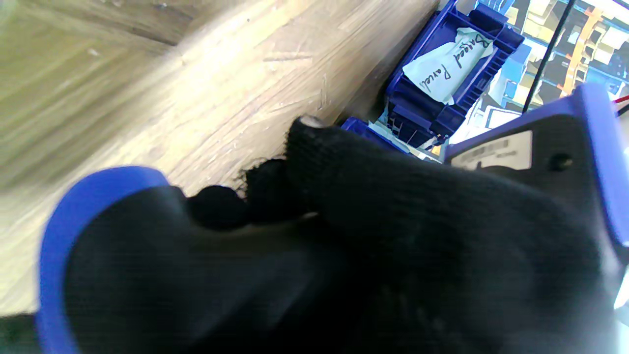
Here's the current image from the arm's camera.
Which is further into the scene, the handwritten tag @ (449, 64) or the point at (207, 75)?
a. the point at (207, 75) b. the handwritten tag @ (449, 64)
b
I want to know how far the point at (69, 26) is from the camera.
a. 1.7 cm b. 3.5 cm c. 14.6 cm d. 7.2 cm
d
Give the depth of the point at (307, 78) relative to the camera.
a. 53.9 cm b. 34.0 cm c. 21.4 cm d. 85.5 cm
c
